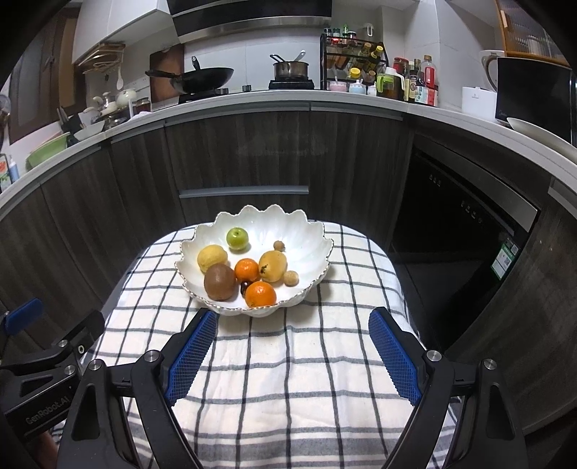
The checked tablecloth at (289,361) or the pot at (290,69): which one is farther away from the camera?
the pot
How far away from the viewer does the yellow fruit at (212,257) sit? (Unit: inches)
about 15.3 in
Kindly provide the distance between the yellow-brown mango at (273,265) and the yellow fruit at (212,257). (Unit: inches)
about 4.5 in
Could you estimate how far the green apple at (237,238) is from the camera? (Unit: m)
about 0.450 m
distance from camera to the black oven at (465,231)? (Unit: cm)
about 45.3 cm
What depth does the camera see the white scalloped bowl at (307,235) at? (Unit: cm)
about 45.9 cm
